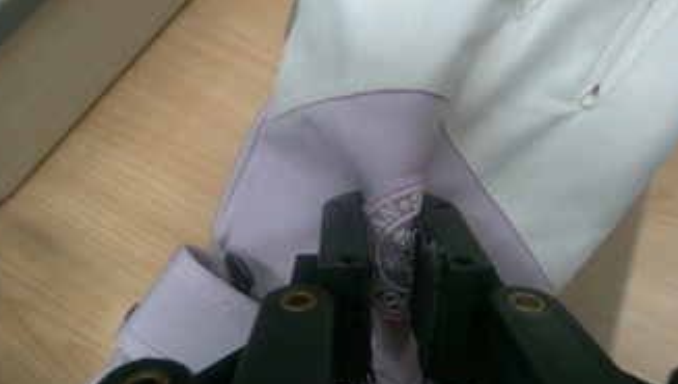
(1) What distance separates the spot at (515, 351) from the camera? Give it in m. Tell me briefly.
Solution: The spot at (515, 351) is at a depth of 0.062 m.
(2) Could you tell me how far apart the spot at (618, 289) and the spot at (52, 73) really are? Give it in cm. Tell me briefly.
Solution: The Euclidean distance from the spot at (618, 289) to the spot at (52, 73) measures 32.9 cm.
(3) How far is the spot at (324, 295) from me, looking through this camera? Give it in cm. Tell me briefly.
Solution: The camera is separated from the spot at (324, 295) by 7.1 cm.
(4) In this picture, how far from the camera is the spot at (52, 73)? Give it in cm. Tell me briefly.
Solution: Seen from the camera, the spot at (52, 73) lies at a depth of 26.4 cm.
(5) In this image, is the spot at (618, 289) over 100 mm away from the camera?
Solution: yes
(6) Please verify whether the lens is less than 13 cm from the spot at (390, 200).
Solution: yes
